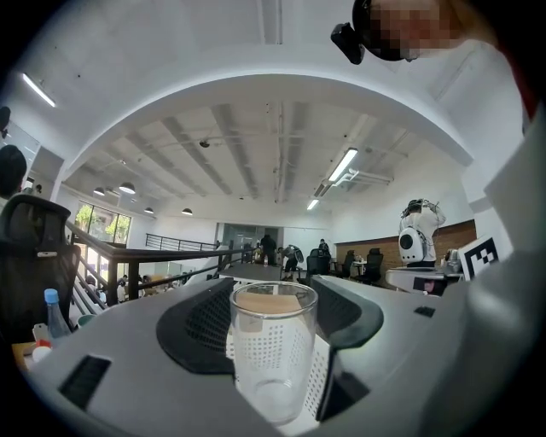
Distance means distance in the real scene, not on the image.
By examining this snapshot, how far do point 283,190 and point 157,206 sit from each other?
7.46 m

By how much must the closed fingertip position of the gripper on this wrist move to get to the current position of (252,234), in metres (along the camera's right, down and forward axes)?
(-0.994, 0.974, 6.367)

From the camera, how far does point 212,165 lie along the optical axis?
4.21 metres

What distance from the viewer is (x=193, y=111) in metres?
2.06

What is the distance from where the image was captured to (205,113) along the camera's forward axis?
7.035 feet

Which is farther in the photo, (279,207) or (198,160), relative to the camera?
(279,207)

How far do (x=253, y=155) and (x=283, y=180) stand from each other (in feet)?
4.58

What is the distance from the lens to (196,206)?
252.41 inches

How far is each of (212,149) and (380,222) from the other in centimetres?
536.1

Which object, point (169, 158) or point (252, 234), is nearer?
point (169, 158)

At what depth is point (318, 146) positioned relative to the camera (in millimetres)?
2852

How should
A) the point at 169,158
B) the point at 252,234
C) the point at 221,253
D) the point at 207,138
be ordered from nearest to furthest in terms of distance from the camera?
the point at 221,253, the point at 207,138, the point at 169,158, the point at 252,234

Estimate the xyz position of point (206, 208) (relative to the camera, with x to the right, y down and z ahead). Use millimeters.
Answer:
(-3550, -303, 6434)

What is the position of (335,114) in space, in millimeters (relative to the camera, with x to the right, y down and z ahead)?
(1223, -1919, 1948)

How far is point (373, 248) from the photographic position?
2.88 meters

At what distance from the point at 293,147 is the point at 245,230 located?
15.566 ft

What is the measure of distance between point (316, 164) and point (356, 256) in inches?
123.49

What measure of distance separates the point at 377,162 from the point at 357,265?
2.84 meters

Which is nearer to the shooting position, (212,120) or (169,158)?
(212,120)

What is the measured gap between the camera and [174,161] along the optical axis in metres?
3.83

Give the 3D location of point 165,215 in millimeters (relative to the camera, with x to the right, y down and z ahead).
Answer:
(-6174, 71, 6136)

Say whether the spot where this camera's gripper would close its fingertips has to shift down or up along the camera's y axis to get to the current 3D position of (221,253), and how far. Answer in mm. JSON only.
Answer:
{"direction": "down", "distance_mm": 539}

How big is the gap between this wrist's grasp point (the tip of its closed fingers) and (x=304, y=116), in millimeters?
2904

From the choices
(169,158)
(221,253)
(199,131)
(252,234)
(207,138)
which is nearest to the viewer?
(221,253)

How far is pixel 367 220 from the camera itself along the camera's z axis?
11.818ft

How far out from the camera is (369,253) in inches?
116.68

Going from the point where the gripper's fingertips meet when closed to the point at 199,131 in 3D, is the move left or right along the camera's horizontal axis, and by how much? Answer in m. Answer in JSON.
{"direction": "left", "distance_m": 1.860}
